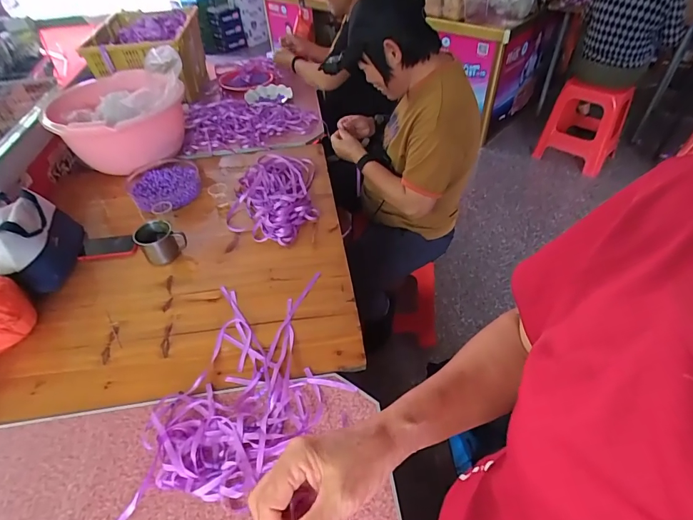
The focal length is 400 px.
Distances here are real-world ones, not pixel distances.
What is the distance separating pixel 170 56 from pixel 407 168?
0.871m

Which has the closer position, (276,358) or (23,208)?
(276,358)

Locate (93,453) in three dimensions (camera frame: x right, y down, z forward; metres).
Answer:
(-0.411, 0.314, 0.648)

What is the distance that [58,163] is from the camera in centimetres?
128.8

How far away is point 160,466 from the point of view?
62.2 cm

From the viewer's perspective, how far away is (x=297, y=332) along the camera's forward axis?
79.6cm

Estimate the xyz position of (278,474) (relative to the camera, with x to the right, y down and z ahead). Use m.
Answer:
(-0.051, 0.161, 0.300)

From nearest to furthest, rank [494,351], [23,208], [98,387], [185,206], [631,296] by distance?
[631,296]
[494,351]
[98,387]
[23,208]
[185,206]

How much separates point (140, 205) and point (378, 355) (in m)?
0.904

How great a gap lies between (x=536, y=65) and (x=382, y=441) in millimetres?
2337

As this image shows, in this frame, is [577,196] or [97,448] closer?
[97,448]

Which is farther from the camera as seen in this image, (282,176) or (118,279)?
(282,176)

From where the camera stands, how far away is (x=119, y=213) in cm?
116.6

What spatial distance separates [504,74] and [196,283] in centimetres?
180.3

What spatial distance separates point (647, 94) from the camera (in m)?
1.974

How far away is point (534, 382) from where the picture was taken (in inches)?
9.74

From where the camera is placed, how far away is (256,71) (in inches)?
72.11

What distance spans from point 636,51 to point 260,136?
4.968ft

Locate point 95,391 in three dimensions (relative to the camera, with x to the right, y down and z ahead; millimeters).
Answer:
(-459, 239, 728)

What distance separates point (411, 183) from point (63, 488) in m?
0.873

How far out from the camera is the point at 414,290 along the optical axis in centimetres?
144.7

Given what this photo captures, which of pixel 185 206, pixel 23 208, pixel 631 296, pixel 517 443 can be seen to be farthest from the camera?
pixel 185 206

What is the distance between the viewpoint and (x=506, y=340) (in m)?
0.403
